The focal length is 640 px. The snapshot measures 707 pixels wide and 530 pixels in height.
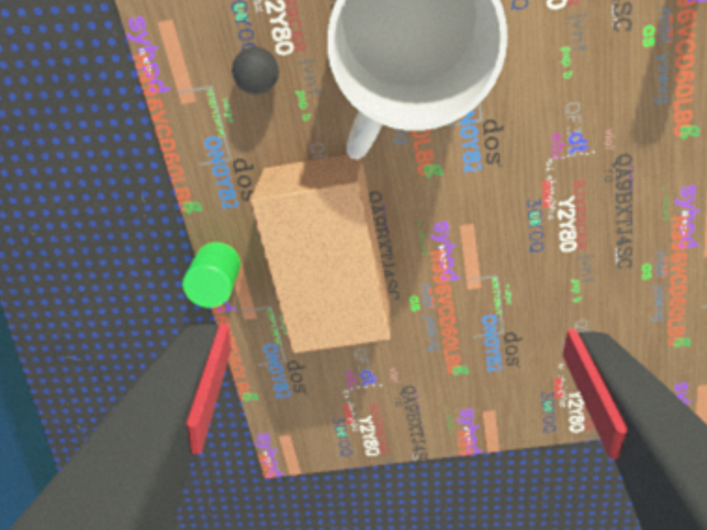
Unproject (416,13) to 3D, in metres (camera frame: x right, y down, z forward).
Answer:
(0.040, -0.158, 0.387)

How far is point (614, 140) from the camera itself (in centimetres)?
42.7

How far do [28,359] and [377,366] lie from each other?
28.5 centimetres

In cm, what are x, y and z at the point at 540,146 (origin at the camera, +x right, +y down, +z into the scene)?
(12.9, -8.2, 43.1)

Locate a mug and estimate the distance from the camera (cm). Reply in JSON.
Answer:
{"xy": [415, 40], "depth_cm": 39.5}

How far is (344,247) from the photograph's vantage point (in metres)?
0.411

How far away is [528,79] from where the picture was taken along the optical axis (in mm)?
409

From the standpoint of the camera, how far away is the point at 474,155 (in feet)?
1.430

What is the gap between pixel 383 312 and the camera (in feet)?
1.425

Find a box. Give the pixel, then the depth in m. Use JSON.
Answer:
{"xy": [323, 252], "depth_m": 0.413}

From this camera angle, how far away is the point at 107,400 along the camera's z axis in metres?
0.557

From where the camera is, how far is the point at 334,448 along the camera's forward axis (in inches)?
22.53

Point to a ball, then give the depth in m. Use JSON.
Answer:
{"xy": [254, 69], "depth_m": 0.383}

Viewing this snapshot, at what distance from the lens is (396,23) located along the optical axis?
39.0 centimetres
